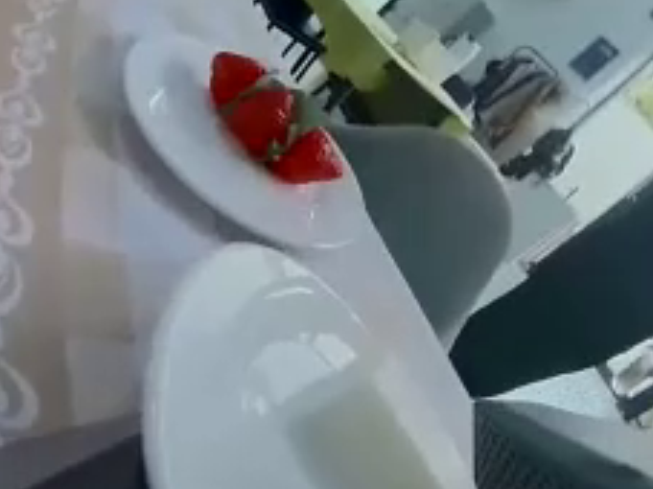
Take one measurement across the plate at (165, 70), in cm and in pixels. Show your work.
True size ~ 13.2 cm
Edges: (130, 52), (338, 243)
Size in the image = sqrt((338 - 130)**2 + (243 - 52)**2) = 282 px
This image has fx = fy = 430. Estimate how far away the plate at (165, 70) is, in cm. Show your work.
Distance = focal length * true size / size in the image = 430 * 13.2 / 282 = 20.1 cm
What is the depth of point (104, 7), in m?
0.208
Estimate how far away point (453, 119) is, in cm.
170.4
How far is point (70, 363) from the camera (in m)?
0.092
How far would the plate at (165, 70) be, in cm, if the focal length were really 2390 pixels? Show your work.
Distance = focal length * true size / size in the image = 2390 * 13.2 / 282 = 111.9 cm
